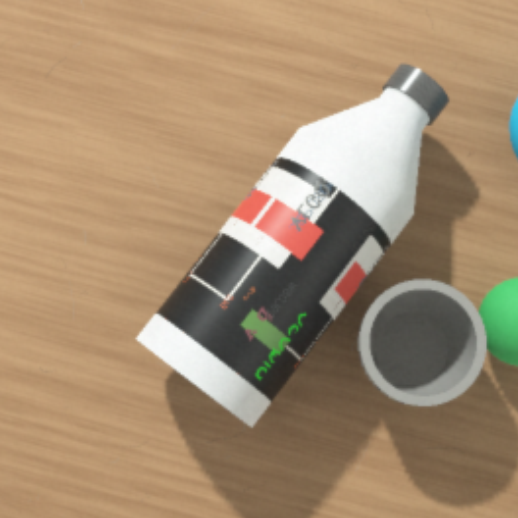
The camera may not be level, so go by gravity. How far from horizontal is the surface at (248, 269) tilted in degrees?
approximately 16 degrees
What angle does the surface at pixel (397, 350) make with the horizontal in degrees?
approximately 0 degrees
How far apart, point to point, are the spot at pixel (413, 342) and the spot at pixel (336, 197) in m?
approximately 0.097 m
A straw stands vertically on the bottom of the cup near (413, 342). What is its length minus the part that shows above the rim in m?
approximately 0.042 m
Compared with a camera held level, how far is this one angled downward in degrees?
approximately 82 degrees
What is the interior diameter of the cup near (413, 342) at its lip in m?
approximately 0.049 m
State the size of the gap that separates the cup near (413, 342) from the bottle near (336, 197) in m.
approximately 0.010 m
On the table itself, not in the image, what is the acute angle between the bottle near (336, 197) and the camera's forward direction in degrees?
approximately 38 degrees
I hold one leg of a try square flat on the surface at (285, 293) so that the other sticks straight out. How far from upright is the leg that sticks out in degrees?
approximately 18 degrees
